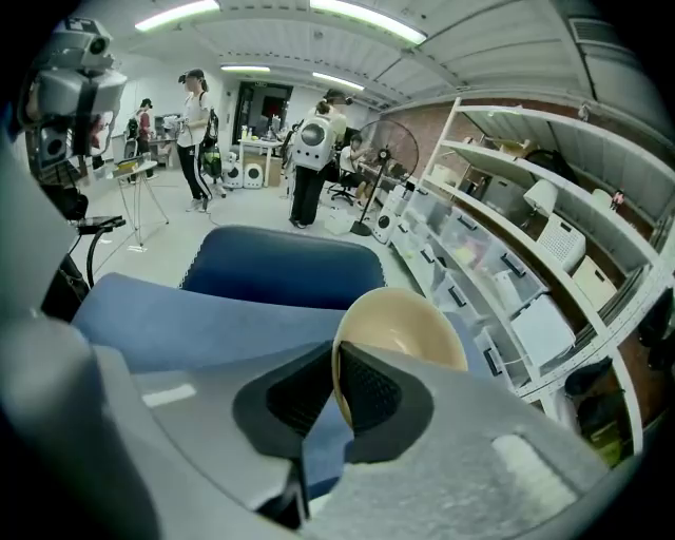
[INFO] far object the spot at x=383, y=246 vs the spot at x=317, y=150: spot at x=383, y=246
[INFO] bowl in frame: true
[INFO] the spot at x=440, y=355 distance to camera (cm): 12.6
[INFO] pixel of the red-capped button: red-capped button not visible
